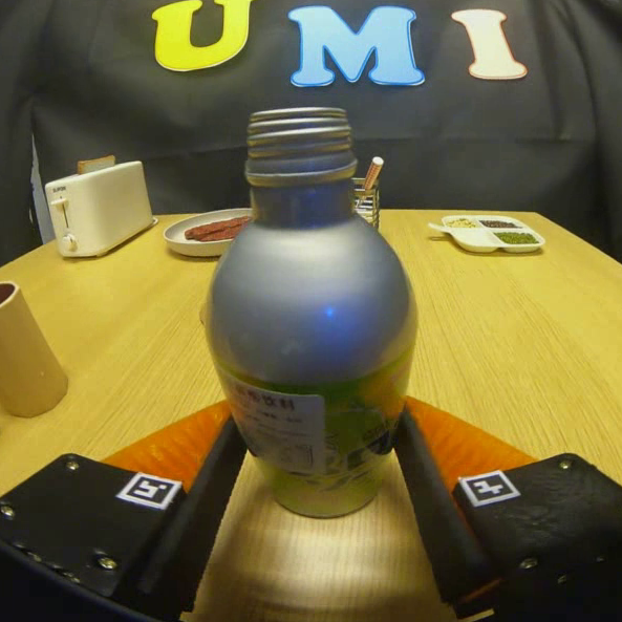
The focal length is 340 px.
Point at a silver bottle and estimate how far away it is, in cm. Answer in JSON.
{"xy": [312, 312], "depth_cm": 8.2}
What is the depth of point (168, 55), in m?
0.701
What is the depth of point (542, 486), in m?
0.059
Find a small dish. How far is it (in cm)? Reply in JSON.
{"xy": [191, 249], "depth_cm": 49.8}
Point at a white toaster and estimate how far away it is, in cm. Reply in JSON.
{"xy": [98, 198], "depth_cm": 53.5}
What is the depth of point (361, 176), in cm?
78.3
